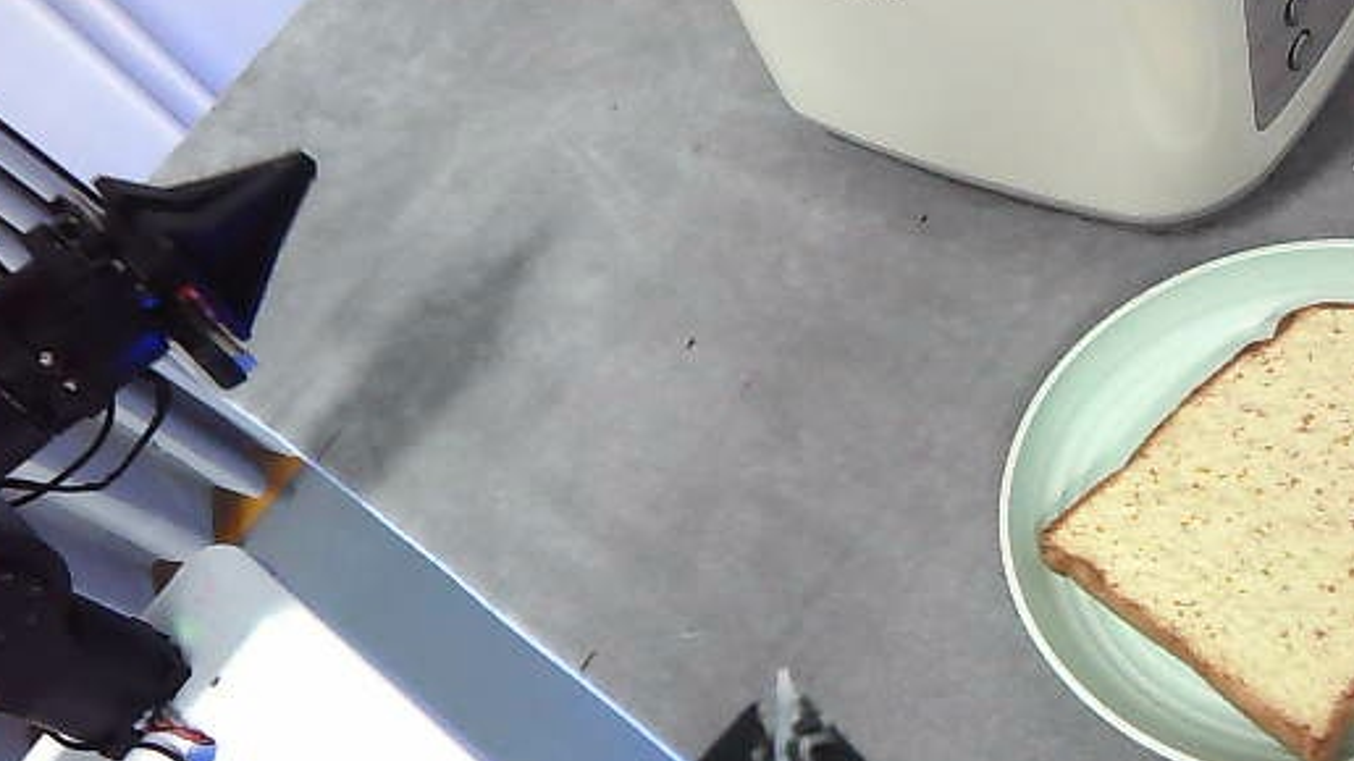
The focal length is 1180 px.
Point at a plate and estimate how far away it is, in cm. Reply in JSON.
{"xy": [1090, 405], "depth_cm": 44.2}
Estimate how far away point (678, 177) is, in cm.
60.7
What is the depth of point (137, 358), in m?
0.465
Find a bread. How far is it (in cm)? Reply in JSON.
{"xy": [1310, 518], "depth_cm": 38.3}
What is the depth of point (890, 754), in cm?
42.6
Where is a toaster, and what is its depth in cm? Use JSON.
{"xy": [1024, 14], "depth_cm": 39.1}
